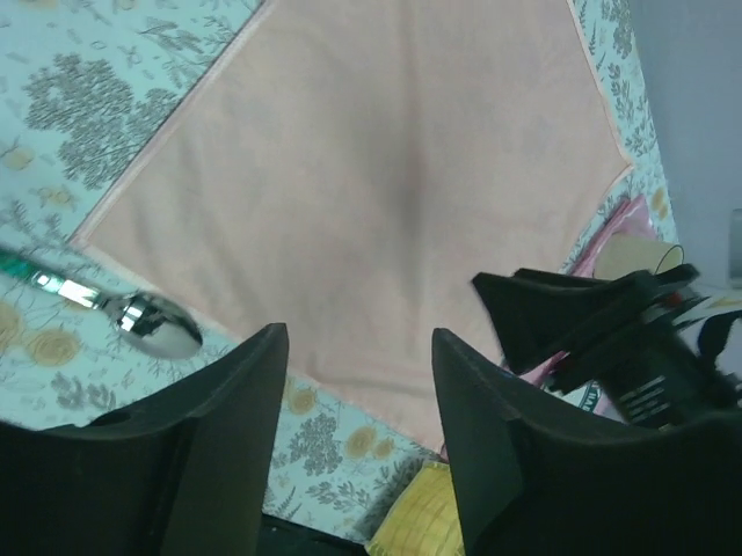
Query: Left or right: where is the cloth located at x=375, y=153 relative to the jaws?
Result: right
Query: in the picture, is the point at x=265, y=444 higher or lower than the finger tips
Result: Lower
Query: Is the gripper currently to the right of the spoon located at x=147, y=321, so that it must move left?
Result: Yes
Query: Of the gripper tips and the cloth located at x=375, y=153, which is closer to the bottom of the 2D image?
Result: The gripper tips
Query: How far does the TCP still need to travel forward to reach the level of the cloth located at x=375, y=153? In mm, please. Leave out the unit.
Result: 259
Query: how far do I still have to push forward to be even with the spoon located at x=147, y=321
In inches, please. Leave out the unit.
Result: 3.9
